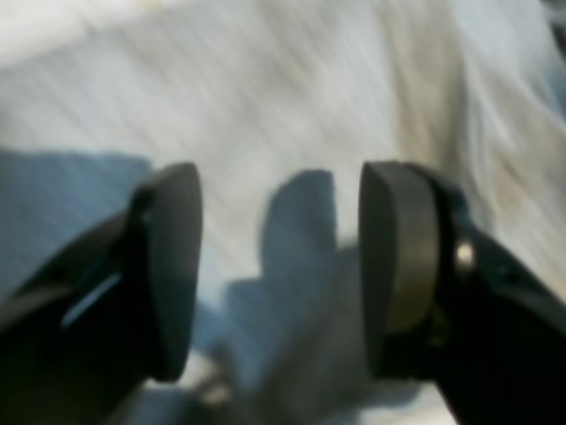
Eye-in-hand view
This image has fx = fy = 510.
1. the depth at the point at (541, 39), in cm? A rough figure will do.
19
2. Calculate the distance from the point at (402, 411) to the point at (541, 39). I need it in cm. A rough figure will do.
14
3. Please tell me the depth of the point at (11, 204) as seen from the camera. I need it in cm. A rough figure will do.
17
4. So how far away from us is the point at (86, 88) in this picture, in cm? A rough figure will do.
18
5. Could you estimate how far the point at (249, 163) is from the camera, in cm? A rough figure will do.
18
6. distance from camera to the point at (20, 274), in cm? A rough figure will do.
17
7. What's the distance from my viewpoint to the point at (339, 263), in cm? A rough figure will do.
18
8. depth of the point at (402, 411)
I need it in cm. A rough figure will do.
17
